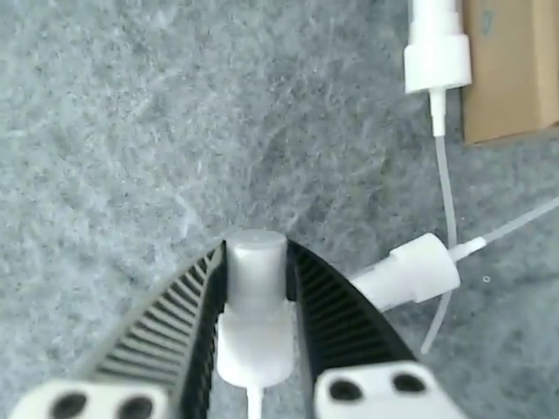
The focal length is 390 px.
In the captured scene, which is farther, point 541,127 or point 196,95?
point 196,95

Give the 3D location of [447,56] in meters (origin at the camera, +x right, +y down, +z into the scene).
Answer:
(0.061, -0.056, 0.143)

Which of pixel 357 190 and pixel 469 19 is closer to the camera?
pixel 469 19

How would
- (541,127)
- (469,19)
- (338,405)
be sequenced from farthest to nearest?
1. (469,19)
2. (541,127)
3. (338,405)

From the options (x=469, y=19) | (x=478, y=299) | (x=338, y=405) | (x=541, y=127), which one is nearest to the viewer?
(x=338, y=405)

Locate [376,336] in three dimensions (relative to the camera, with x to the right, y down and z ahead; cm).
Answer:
(2.3, 2.8, 9.1)

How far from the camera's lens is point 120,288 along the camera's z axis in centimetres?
17.7

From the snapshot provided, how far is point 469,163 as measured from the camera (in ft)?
0.541

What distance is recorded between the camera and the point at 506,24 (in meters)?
0.118

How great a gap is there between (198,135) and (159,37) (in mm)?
48

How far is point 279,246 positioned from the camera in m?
0.128

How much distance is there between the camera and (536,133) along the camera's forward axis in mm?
119

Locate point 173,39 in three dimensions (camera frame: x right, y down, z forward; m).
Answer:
(-0.047, -0.077, 0.176)

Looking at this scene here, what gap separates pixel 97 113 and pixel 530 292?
7.98 inches

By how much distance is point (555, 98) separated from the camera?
10.6 centimetres

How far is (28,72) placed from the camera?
18.1 centimetres

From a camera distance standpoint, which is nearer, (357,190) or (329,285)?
(329,285)

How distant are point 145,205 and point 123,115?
0.136ft

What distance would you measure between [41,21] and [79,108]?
0.045 meters

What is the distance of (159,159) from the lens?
0.576ft

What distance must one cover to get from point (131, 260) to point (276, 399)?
89 millimetres

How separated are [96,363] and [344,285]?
0.064 meters

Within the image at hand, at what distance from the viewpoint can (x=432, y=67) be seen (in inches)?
5.68
